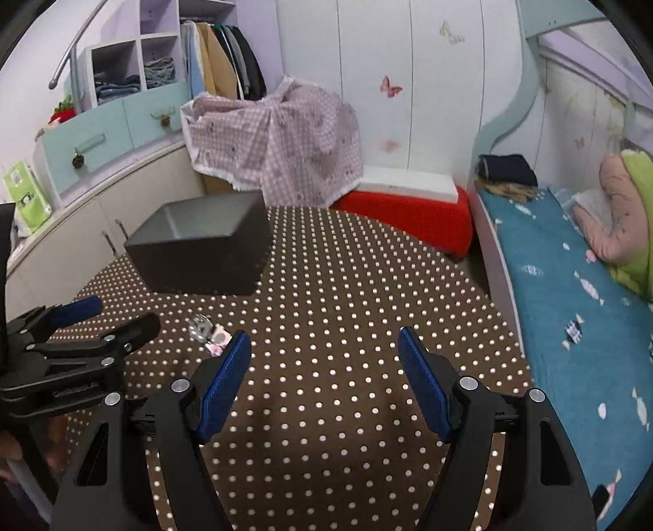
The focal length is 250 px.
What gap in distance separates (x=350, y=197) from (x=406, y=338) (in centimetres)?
123.9

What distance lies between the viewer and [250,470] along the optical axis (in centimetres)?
11.6

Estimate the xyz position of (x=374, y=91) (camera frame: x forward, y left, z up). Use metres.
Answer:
(1.193, -0.279, 0.988)

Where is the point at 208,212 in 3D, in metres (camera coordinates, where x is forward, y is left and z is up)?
(0.236, 0.119, 0.054)

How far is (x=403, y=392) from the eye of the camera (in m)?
0.155

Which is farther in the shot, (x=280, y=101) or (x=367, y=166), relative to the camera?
(x=367, y=166)

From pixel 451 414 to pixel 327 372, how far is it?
0.123 metres

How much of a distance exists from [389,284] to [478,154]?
1411mm

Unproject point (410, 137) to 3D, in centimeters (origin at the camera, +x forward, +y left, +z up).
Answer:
(130.3, -49.3, 74.7)

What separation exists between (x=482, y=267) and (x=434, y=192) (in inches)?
20.57

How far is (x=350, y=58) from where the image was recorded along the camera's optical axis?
42.96 inches

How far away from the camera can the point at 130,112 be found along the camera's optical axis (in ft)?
2.147

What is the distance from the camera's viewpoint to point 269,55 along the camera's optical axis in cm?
112.0

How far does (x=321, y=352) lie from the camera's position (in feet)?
0.613

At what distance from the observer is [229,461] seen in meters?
0.119

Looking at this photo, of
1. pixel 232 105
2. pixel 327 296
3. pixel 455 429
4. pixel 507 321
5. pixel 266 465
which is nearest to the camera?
pixel 455 429

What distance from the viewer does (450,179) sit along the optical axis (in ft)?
4.255

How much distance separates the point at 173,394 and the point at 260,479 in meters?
0.102

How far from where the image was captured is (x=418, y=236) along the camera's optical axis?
129.6cm

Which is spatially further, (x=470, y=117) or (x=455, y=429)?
(x=470, y=117)

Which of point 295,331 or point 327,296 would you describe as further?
point 327,296

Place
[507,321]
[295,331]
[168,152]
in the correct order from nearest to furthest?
[295,331] < [507,321] < [168,152]

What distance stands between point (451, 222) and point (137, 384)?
133.2 cm
